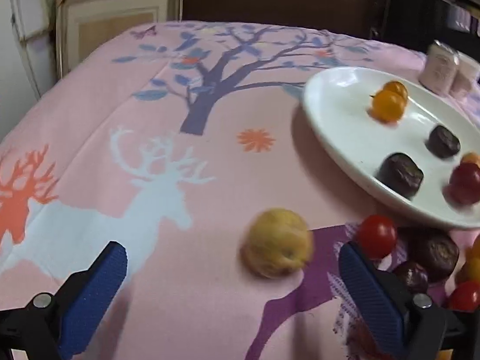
Ignore everything else; how wide is the lone yellow fruit in centimeters? A rough figure will do. Reply in plain English.
That'd be about 4 centimetres.
What distance is the lone yellow fruit from the camera at in centimeters? A rough figure will do. Reply in plain English.
The lone yellow fruit sits about 14 centimetres away.
What distance separates the pink tablecloth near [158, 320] from the camera in centimeters? A rough figure will do. Reply in plain English.
13 centimetres or so.
How distant is the lone yellow fruit near [276, 249] from the pink tablecloth in centimeters? A rough figure will do. Reply in plain English.
8 centimetres
